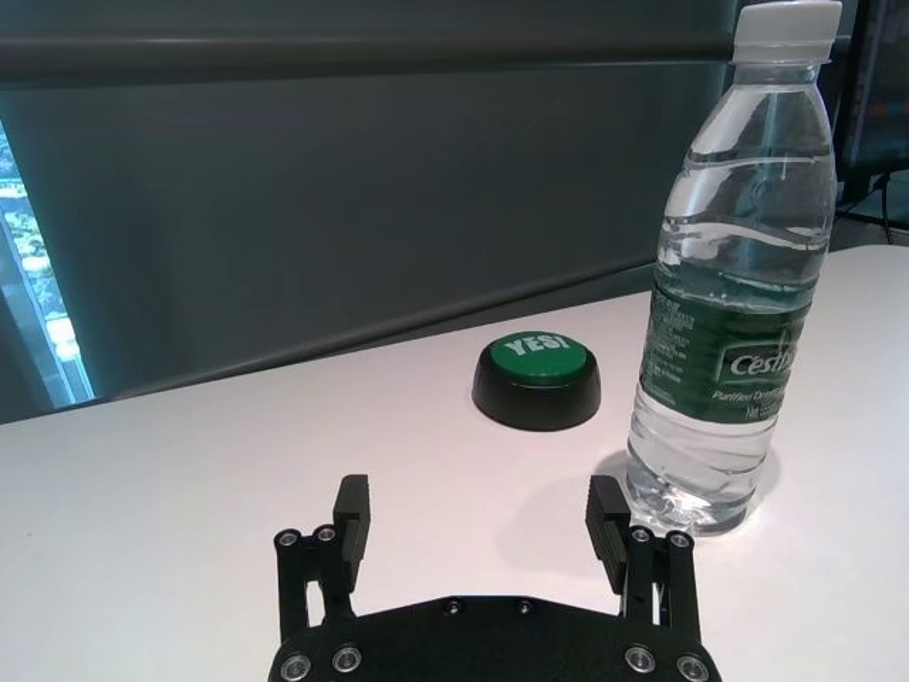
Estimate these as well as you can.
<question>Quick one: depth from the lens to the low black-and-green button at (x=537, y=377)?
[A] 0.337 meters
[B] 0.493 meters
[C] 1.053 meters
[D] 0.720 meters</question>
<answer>A</answer>
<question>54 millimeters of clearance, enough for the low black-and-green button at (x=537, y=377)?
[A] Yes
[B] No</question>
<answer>B</answer>
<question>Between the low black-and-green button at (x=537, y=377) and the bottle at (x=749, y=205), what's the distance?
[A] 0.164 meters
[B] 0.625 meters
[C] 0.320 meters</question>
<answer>A</answer>
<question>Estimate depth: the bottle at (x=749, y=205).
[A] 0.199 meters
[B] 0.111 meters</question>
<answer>A</answer>
